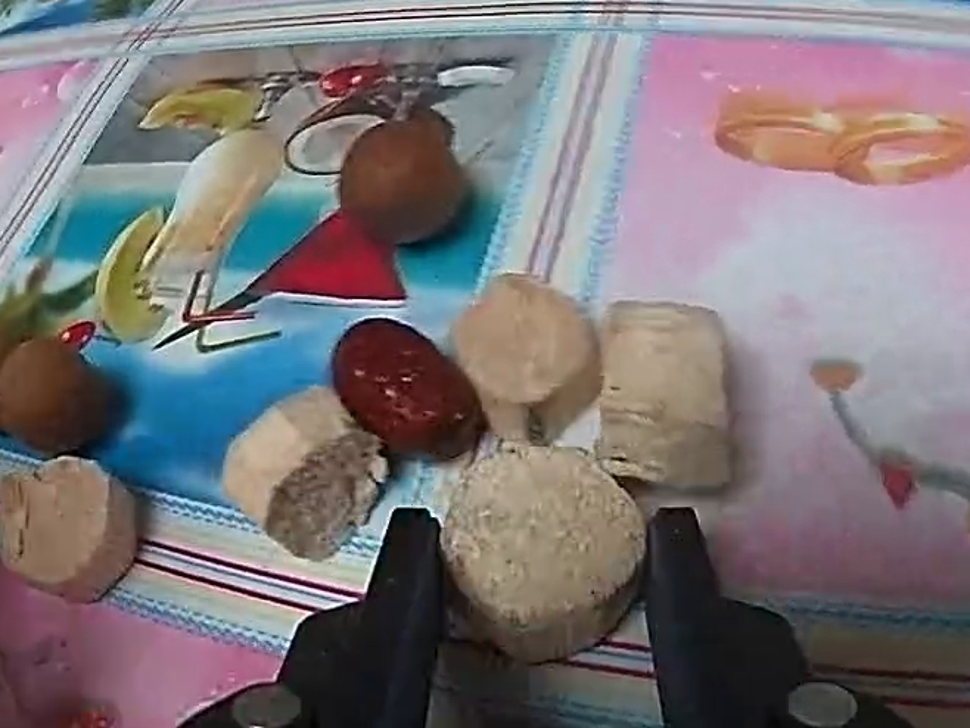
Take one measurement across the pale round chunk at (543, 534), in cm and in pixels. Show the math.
Real span ≈ 3.0 cm
Edge pixels: (543, 445), (543, 662)
Span in pixels = 662 - 445 = 217 px
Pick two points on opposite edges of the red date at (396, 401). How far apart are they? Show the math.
Real span ≈ 1.7 cm
Edge pixels: (366, 431), (445, 355)
Span in pixels = √((445 - 366)² + (431 - 355)²) = 110 px
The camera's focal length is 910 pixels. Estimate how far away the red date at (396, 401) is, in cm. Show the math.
Depth = focal length × real span / span in pixels = 910 × 1.7 / 110 = 14.1 cm
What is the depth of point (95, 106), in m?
0.234
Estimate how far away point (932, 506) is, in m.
0.126
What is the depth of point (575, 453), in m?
0.124
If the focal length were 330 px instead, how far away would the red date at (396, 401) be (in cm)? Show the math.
Depth = focal length × real span / span in pixels = 330 × 1.7 / 110 = 5.1 cm
